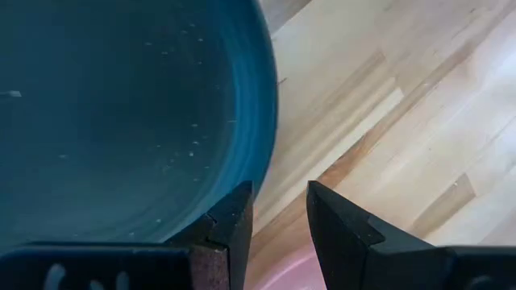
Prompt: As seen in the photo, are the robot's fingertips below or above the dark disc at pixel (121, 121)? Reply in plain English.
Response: In the photo, the robot's fingertips are below the dark disc at pixel (121, 121).

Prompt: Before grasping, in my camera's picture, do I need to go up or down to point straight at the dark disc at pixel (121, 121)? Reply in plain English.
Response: In my own camera frame, to point at the dark disc at pixel (121, 121) I have to go up.

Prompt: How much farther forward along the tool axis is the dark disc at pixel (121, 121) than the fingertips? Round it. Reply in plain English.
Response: The forward offset of the dark disc at pixel (121, 121) from the gripper's fingertips along the tool axis is 3 centimetres.

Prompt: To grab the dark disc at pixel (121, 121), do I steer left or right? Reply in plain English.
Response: Aligning the TCP with the dark disc at pixel (121, 121) requires a shift to the left.

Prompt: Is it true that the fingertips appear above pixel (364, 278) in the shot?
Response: Yes.

